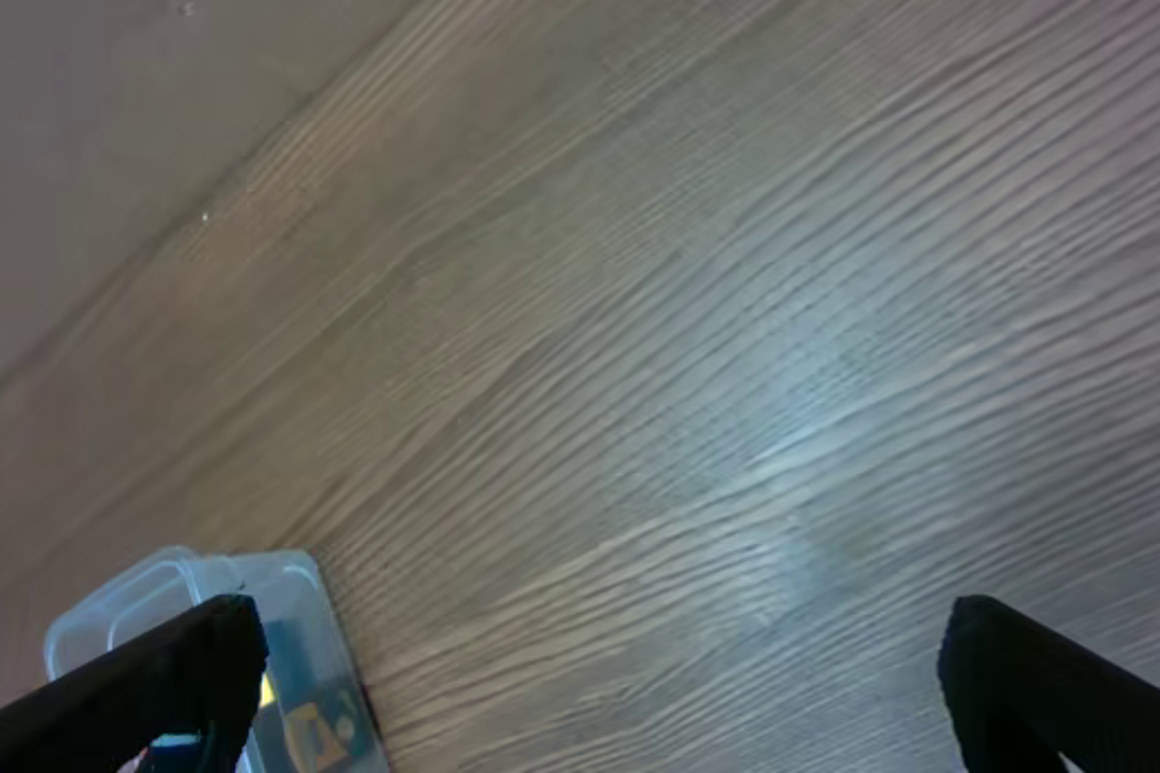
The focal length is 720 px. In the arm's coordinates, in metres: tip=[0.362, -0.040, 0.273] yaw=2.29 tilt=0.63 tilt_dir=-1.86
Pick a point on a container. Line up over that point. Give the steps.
Container: at (313, 727)
Going straight down, the gripper lands at: (802, 493)
Offset right in the picture ≈ -0.265 m
Offset up in the picture ≈ -0.137 m
Picture right, in the arm's axes = (cos(yaw), sin(yaw)) = (cos(2.29), sin(2.29)) = (-0.659, 0.752)
Picture up, in the arm's axes = (-sin(yaw), cos(yaw)) = (-0.752, -0.659)
Move = offset right × picture right + offset up × picture up = -0.265 × (-0.659, 0.752) + (-0.137) × (-0.752, -0.659) = (0.278, -0.109) m
New position = tip + move = (0.362, -0.040) + (0.278, -0.109) = (0.640, -0.149) m
Length of the move = √(0.278² + (-0.109)²) = 0.299 m
Lined up to begin with (within 0.02 m)? 0.299 ≥ 0.02, so no
